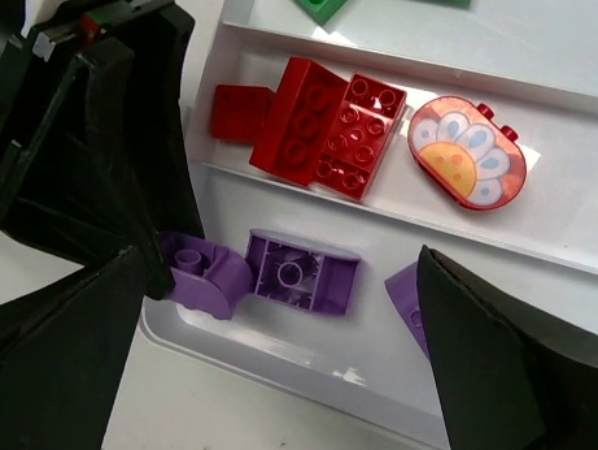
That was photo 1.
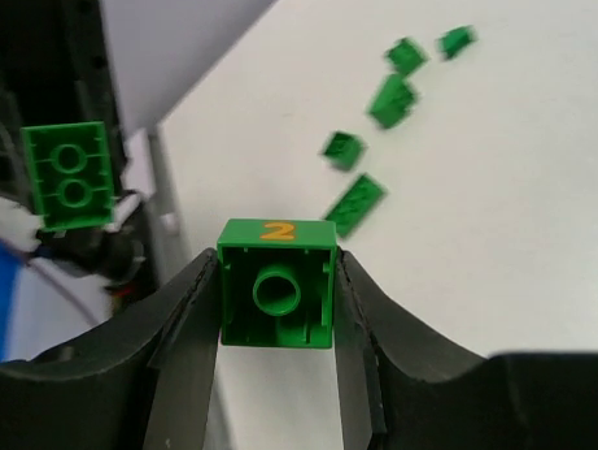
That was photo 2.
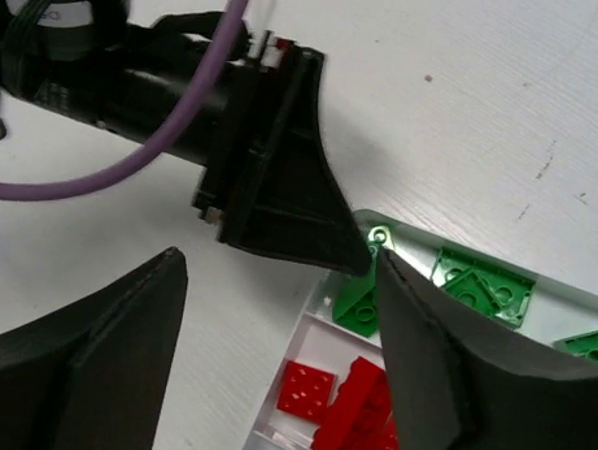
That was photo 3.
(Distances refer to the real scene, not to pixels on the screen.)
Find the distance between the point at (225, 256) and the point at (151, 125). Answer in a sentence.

Going straight from the point at (225, 256) to the point at (151, 125) covers 6.7 in.

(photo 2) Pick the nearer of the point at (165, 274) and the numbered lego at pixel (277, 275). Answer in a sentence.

Of the point at (165, 274) and the numbered lego at pixel (277, 275), the lower depth value goes to the numbered lego at pixel (277, 275).

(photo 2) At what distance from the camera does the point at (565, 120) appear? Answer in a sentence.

The point at (565, 120) lies at roughly 15.8 in from the camera.

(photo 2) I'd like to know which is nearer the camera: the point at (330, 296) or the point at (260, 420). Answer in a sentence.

Between the point at (260, 420) and the point at (330, 296), the nearer to the camera turns out to be the point at (330, 296).

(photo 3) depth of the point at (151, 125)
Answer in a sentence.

Relative to the camera, the point at (151, 125) sits at a depth of 9.5 in.

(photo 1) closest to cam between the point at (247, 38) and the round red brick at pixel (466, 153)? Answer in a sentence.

From the camera's viewpoint, the closer of the point at (247, 38) and the round red brick at pixel (466, 153) is the round red brick at pixel (466, 153).

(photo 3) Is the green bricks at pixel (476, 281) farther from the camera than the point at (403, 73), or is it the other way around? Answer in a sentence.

As for the green bricks at pixel (476, 281) and the point at (403, 73), the farther away is the point at (403, 73).

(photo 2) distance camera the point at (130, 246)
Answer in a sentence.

The scene depth at the point at (130, 246) is 26.6 in.

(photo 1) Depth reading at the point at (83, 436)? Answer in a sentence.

The range from the camera to the point at (83, 436) is 4.4 in.

